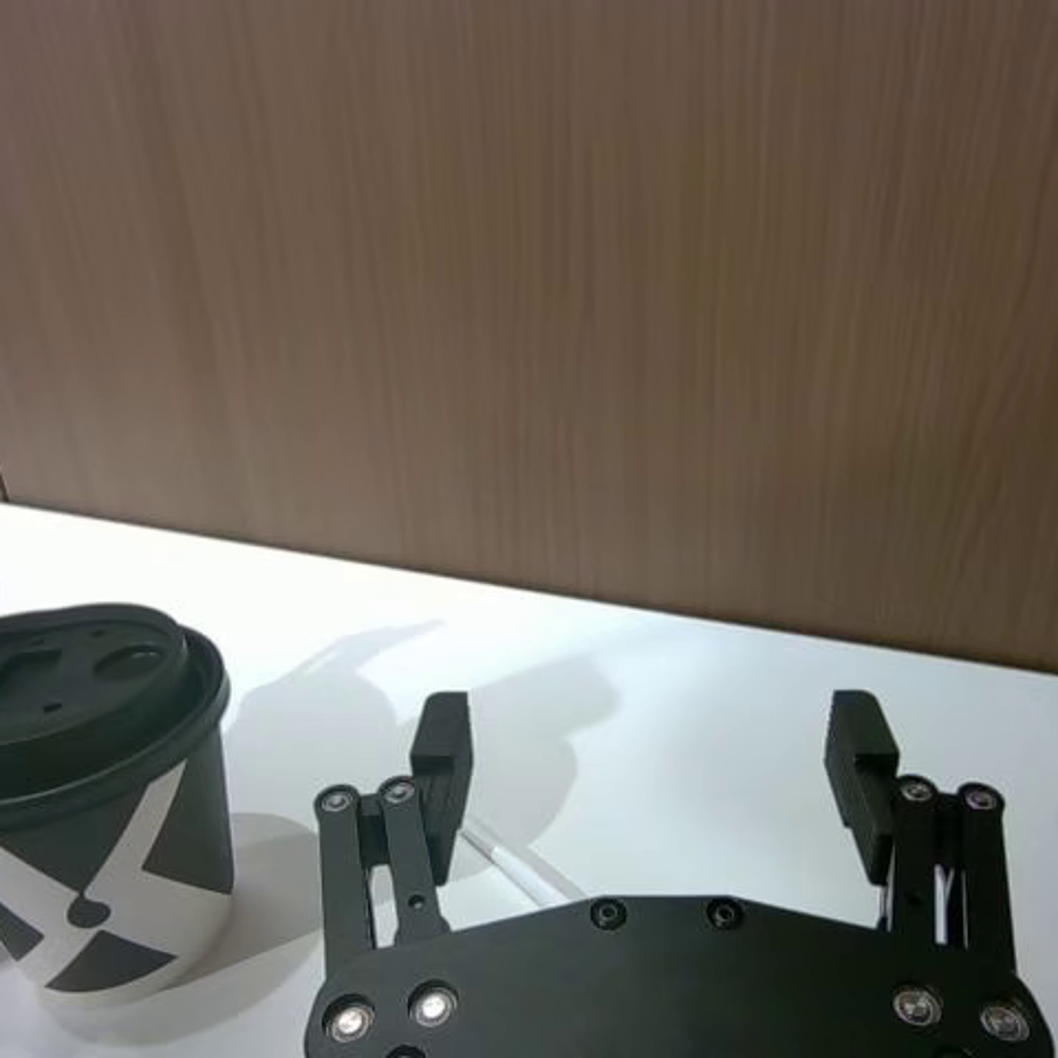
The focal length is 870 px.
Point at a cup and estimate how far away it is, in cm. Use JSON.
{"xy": [73, 818], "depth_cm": 22.3}
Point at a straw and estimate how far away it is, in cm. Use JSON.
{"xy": [508, 860], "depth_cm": 31.9}
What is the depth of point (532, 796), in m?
0.35
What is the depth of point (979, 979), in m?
0.10
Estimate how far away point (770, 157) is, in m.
0.36
